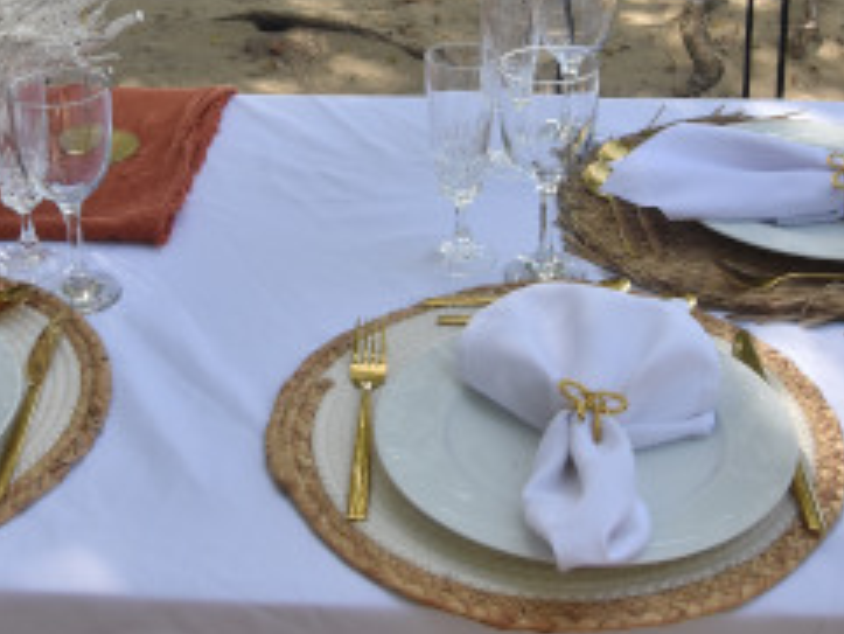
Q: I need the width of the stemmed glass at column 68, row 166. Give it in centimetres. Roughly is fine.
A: 6 cm
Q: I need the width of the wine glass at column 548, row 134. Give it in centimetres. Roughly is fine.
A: 7 cm
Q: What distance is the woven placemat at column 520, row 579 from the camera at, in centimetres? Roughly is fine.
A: 105 cm
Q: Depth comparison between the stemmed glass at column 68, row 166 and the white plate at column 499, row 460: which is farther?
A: The stemmed glass
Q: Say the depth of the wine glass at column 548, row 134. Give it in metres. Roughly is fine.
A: 1.34 m
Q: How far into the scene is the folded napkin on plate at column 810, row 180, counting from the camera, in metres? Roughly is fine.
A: 1.46 m
